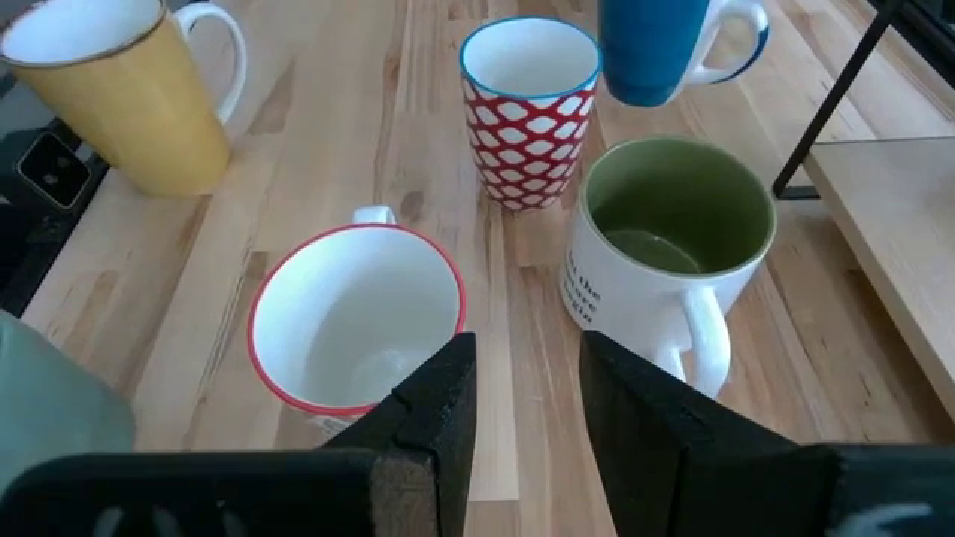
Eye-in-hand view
- Given the red-rimmed white mug near (358, 321), is the yellow mug near (127, 97) down or up from it in the picture?
= up
- Which vertical direction in the image is the red-rimmed white mug near (358, 321) from the red-and-white patterned mug near (525, 112)? Answer up or down.
= down
- From the camera's view, does the yellow mug near (127, 97) sit to the right or to the left of the red-rimmed white mug near (358, 321)?
= left
- To bring the yellow mug near (127, 97) to the red-and-white patterned mug near (525, 112), should the robot move it toward the left or the right side of the image?
= right
- If we drive the gripper forward 0.1 metres, do the fingertips stop short of the point where they'd be even with the yellow mug near (127, 97)?
= Yes
